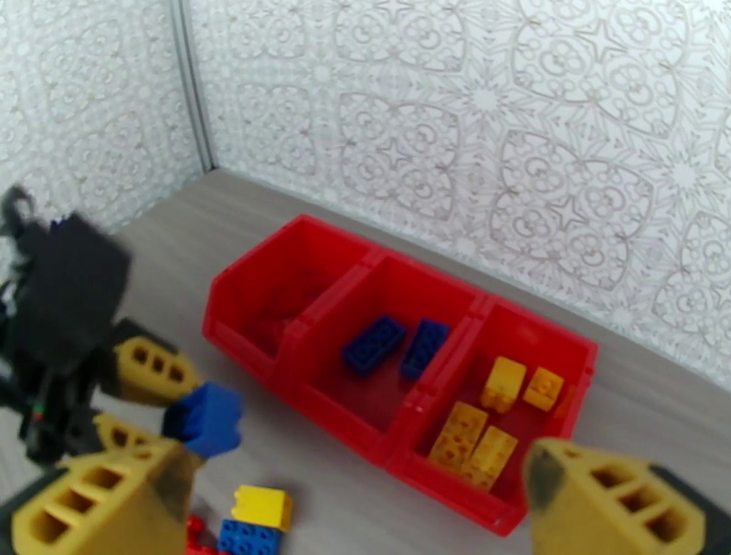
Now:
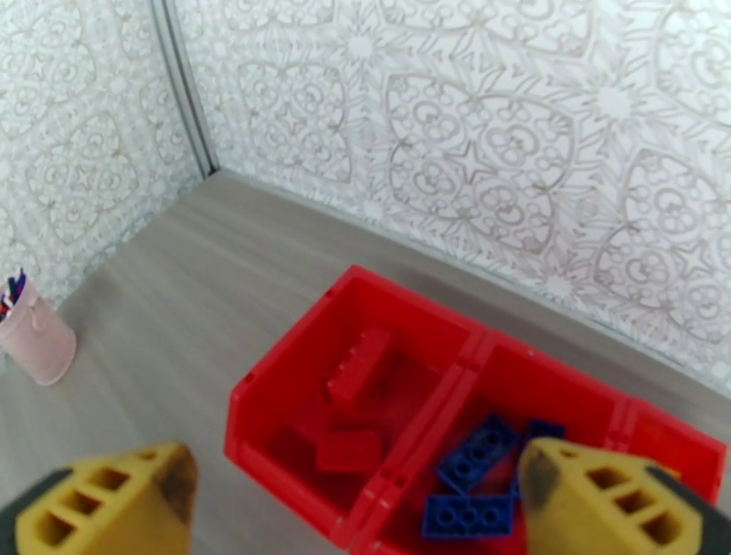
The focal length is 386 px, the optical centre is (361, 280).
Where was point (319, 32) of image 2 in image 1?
[295, 63]
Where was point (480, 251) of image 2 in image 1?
[406, 222]
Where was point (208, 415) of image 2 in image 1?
[194, 319]
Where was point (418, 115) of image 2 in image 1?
[359, 121]
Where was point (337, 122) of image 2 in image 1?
[306, 129]
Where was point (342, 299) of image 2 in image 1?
[293, 234]
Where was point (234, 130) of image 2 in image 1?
[232, 135]
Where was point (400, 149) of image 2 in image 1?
[348, 147]
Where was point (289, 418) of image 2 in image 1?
[251, 318]
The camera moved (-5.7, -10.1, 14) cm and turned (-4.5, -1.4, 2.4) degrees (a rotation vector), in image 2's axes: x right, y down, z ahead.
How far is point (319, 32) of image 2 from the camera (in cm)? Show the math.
Same point in image 1: (295, 63)
Lens distortion: too large to triangulate
Depth by eye ≈ 33.9 cm
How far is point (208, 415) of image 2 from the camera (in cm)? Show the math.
Same point in image 1: (194, 319)
Lens distortion: too large to triangulate
Depth by eye ≈ 31.2 cm
